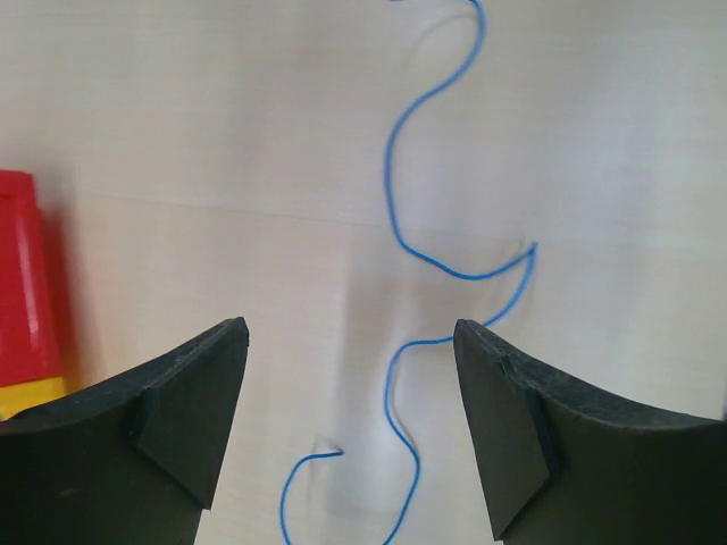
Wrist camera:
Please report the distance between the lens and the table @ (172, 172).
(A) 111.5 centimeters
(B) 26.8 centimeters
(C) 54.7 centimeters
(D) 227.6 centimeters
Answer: B
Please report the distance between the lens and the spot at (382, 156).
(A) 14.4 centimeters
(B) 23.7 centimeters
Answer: B
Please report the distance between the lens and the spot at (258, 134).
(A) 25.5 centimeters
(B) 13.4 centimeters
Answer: A
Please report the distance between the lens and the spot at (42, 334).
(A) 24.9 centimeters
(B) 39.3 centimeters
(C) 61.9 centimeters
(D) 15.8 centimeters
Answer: A
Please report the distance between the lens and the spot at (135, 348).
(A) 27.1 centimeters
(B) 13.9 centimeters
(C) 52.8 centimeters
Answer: A
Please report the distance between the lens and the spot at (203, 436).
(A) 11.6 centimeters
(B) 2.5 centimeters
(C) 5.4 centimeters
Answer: A
